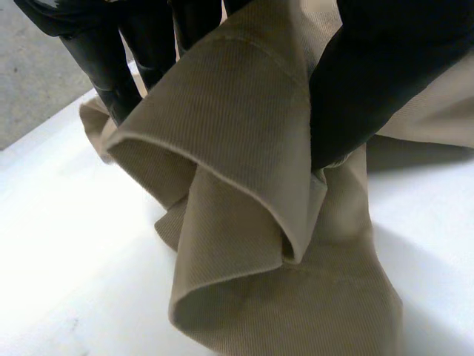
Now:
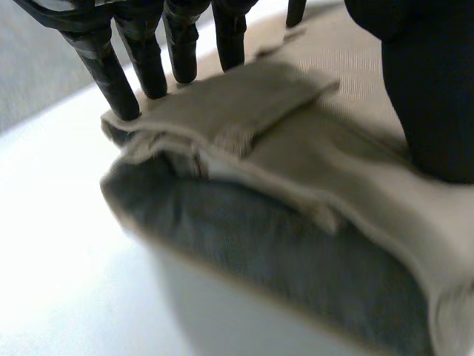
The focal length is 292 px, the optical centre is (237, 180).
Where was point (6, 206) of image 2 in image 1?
[84, 167]
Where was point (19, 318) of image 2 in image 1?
[133, 228]
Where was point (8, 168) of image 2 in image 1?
[71, 143]
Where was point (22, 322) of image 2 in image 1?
[137, 230]
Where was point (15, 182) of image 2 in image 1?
[83, 151]
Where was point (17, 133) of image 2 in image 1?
[61, 118]
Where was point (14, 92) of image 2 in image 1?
[52, 82]
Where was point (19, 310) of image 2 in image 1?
[131, 224]
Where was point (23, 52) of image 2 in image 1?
[57, 44]
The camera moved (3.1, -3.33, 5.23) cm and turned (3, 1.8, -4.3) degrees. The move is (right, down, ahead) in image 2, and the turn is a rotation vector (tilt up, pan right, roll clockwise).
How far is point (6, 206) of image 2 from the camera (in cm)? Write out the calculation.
Same point in image 1: (84, 167)
Lens distortion: small
Without the rotation = (84, 167) rotated by (-3, -1.8, 4.3) degrees = (73, 170)
Disparity in x = 73 - 6 = 67 px
Pixels from centre = 73 - 237 = -164 px
Depth = (focal length × move right - pixels from centre × move ahead) / disparity = (292 × 3.1 - (-164) × 5.23) / 67 = (905.2 - (-857.72)) / 67 = 1762.92 / 67 = 26.3 cm
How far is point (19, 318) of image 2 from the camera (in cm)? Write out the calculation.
Same point in image 1: (133, 228)
Lens distortion: small
Without the rotation = (133, 228) rotated by (-3, -1.8, 4.3) degrees = (118, 236)
Disparity in x = 118 - 19 = 99 px
Pixels from centre = 118 - 237 = -119 px
Depth = (focal length × move right - pixels from centre × move ahead) / disparity = (292 × 3.1 - (-119) × 5.23) / 99 = (905.2 - (-622.37)) / 99 = 1527.57 / 99 = 15.4 cm
